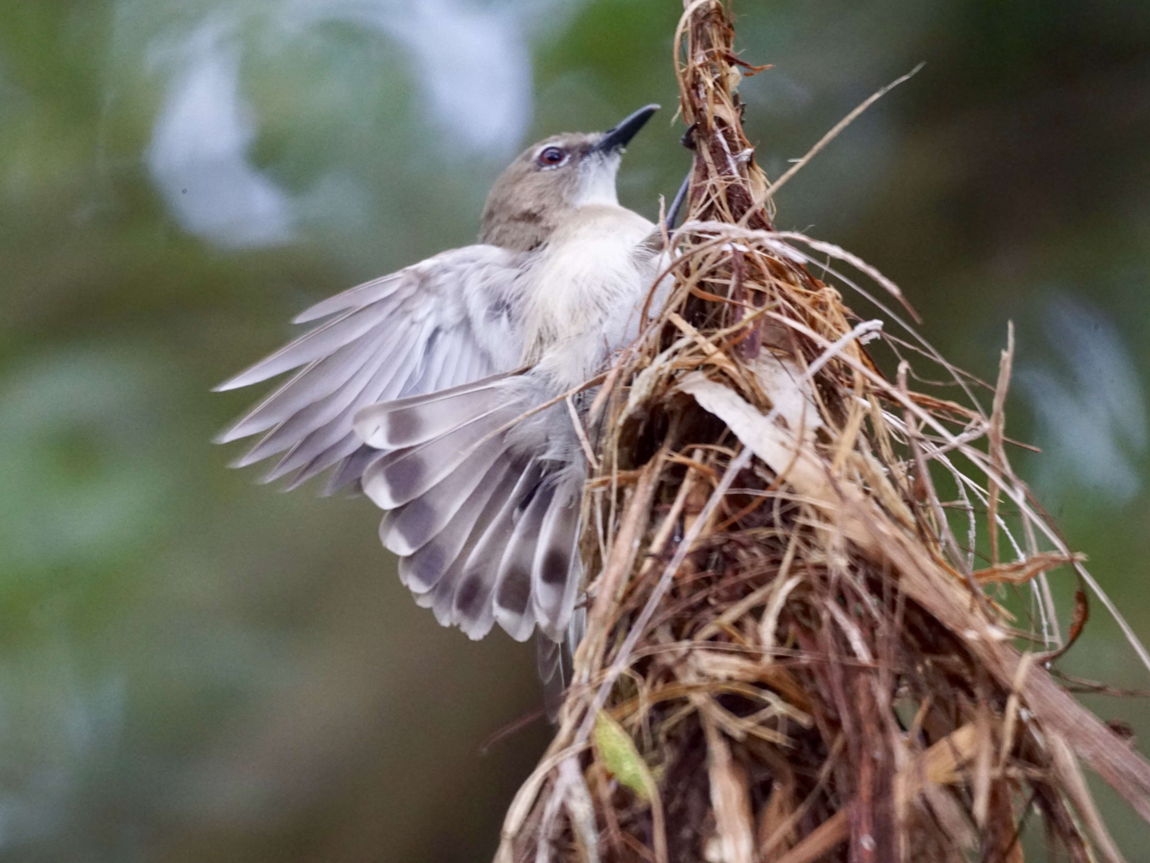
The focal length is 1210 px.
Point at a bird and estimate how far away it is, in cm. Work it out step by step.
Location: (474, 390)
Endpoints: (400, 578), (649, 105)
Span in pixels = sqrt((649 - 400)^2 + (578 - 105)^2) = 535 px
True span ≈ 6.8 cm
Distance from the camera = focal length * true span / span in pixels = 1210 * 6.8 / 535 = 15.4 cm
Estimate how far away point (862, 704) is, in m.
0.098
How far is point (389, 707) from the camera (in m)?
0.197
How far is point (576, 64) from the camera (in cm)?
19.7
